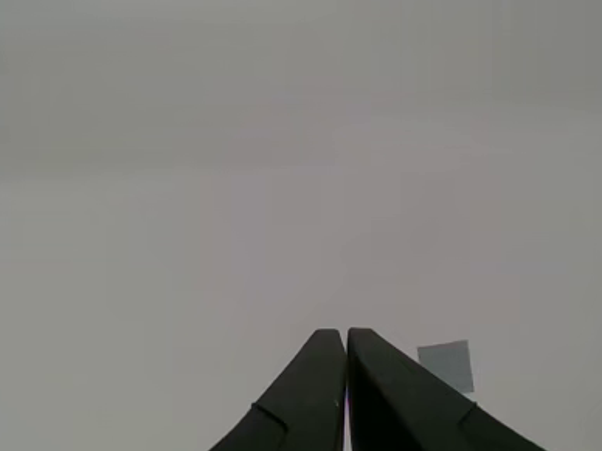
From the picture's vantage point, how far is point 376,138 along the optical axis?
0.982 ft

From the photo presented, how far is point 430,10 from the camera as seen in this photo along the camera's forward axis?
1.029 ft

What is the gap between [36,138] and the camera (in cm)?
30.8

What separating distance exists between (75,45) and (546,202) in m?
0.25

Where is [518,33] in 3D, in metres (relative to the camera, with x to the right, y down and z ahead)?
(0.108, -0.095, 0.308)

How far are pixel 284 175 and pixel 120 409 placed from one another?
135mm

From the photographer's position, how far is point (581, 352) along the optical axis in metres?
0.27

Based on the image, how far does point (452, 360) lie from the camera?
273 millimetres

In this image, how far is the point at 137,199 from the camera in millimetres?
298

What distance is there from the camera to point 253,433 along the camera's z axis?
0.07m

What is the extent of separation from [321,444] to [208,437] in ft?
0.74

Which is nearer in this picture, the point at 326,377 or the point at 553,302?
the point at 326,377

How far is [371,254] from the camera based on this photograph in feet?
0.94

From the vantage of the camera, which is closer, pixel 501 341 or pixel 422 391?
pixel 422 391

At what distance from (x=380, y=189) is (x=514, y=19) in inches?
4.37

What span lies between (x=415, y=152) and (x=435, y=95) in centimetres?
3.1

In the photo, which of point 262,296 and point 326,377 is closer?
point 326,377

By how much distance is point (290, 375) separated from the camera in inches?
3.21

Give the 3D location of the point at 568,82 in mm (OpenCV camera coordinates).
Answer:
(130, -69, 301)

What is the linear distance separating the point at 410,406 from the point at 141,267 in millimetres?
235

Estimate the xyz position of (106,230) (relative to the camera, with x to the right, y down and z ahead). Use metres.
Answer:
(-0.095, 0.002, 0.295)
